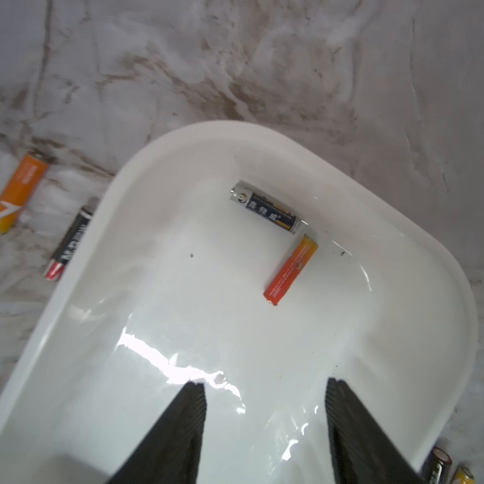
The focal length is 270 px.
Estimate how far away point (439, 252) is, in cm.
10.8
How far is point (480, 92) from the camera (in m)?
0.174
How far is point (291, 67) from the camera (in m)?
0.159
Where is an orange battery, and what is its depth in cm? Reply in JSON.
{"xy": [303, 253], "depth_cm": 16.5}
